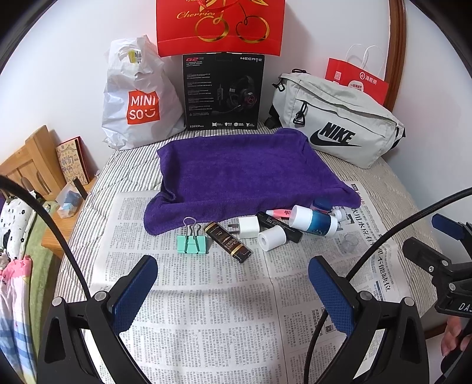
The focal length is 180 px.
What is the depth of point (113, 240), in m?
0.251
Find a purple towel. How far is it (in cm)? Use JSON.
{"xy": [215, 177], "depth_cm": 35.3}
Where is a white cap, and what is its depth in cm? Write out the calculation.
Pixel: (273, 237)
Edge pixels: (259, 244), (284, 232)
Size in pixels = √((284 - 259)² + (244 - 232)²) = 28 px
True size ≈ 4.0 cm
Depth = focal length · true size / size in pixels = 180 · 4.0 / 28 = 25.7 cm
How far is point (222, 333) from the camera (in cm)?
17.4
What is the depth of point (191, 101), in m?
0.427
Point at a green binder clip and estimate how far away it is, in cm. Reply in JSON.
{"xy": [189, 243], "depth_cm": 24.6}
